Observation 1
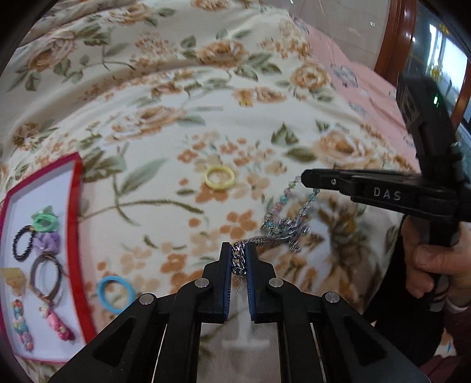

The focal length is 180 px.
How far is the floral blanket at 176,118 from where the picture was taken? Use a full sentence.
The depth at the floral blanket at 176,118 is 11 inches.

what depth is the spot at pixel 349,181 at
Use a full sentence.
The spot at pixel 349,181 is at a depth of 5 inches.

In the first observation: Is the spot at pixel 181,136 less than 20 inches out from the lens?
yes

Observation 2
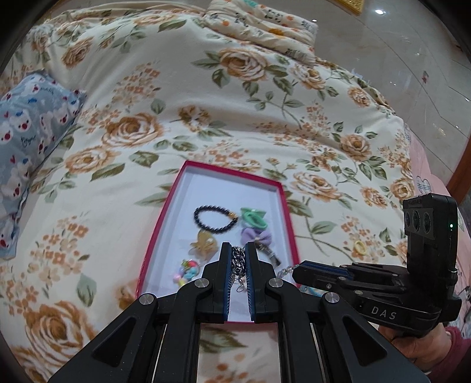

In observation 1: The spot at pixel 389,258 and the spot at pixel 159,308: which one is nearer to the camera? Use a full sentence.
Comparing the spot at pixel 389,258 with the spot at pixel 159,308, the nearer to the camera is the spot at pixel 159,308.

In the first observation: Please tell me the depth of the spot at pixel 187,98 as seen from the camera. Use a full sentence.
Along the camera's viewing axis, the spot at pixel 187,98 is 13 inches out.

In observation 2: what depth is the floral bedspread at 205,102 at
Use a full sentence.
The picture puts the floral bedspread at 205,102 at a depth of 19 inches.

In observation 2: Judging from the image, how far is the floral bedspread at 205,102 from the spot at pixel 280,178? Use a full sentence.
Measured point to point, the floral bedspread at 205,102 and the spot at pixel 280,178 are 12 inches apart.

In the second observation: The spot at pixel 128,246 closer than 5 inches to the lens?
no

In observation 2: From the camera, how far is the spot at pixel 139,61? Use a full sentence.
The spot at pixel 139,61 has a depth from the camera of 14 inches.

